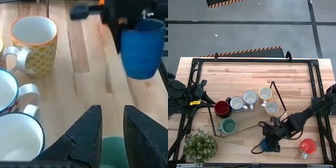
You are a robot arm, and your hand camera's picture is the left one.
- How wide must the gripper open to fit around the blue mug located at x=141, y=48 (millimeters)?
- Best guess: 77 millimeters.
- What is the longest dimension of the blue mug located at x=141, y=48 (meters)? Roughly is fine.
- I make the blue mug located at x=141, y=48 about 0.12 meters.
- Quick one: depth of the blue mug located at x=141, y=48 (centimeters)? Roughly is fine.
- Close to 42 centimeters.
